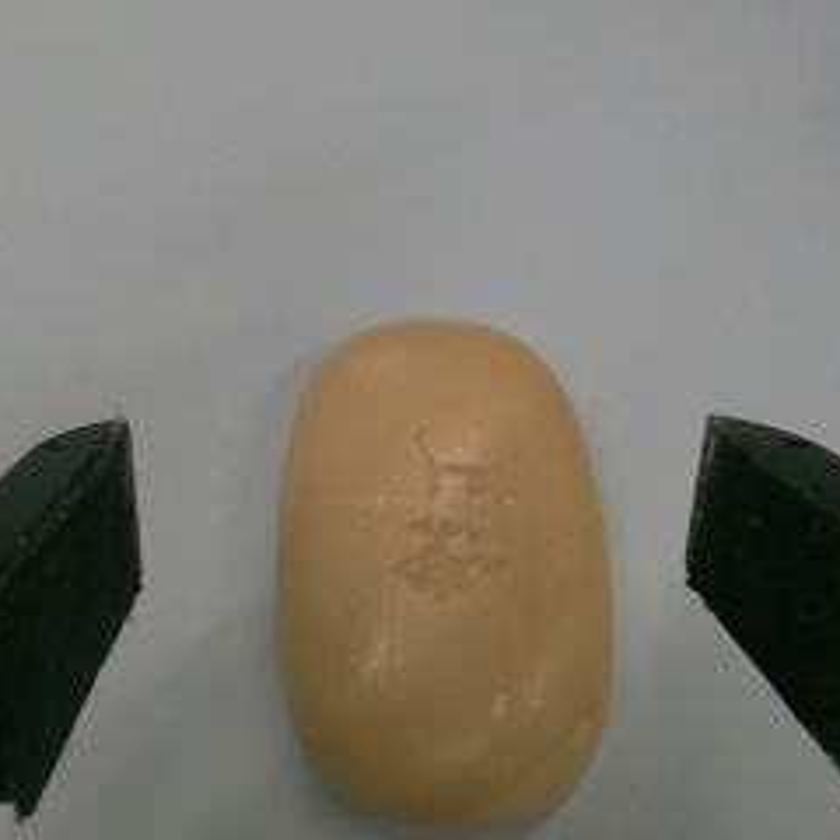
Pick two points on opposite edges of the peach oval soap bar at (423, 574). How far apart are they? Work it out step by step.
Physical size ≈ 5.6 cm
Opposite edges: (278, 574), (607, 574)
Apparent size = 607 − 278 = 329 px
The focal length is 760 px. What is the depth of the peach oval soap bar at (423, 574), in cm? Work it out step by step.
Distance = focal length × physical size ÷ apparent size = 760 × 5.6 ÷ 329 = 12.9 cm
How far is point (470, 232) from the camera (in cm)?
18.9
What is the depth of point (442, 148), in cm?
20.3
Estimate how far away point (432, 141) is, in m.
0.204
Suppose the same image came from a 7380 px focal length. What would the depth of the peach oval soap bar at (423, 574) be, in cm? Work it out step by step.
Distance = focal length × physical size ÷ apparent size = 7380 × 5.6 ÷ 329 = 125.6 cm
